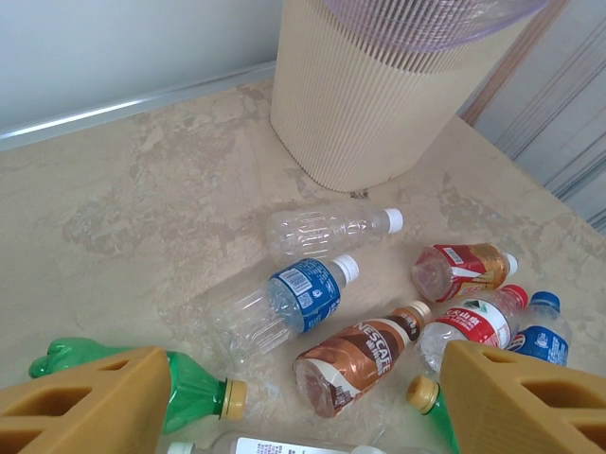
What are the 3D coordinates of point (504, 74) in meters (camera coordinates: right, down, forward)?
(0.373, -0.274, 0.664)

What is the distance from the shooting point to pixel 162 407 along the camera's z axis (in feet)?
0.30

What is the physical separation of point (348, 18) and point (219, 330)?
12.28 inches

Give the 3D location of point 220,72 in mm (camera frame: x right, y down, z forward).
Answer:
(-145, -280, 675)

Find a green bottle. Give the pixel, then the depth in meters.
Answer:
[194,388], 0.288 meters

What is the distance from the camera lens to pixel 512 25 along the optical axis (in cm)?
29.9

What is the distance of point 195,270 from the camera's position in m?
0.40

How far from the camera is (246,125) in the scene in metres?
0.54

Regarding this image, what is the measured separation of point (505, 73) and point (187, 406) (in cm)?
72.7

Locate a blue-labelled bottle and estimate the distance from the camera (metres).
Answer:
[284, 305], 0.339 metres

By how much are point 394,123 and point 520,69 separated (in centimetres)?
41.8

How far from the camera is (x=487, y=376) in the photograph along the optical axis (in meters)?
0.07

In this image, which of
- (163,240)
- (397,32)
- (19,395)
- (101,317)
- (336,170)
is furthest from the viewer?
(336,170)

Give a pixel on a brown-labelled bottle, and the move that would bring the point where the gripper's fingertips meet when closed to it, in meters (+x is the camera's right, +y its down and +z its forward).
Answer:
(355, 364), offset (0.047, 0.086, 0.222)

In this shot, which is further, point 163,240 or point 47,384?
point 163,240

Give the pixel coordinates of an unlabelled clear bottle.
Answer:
(327, 230)

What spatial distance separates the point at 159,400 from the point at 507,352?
0.08 metres

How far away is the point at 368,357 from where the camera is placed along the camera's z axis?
324mm

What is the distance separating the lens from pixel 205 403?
29.0cm

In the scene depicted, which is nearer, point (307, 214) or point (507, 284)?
point (307, 214)

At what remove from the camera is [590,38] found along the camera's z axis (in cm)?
55.6
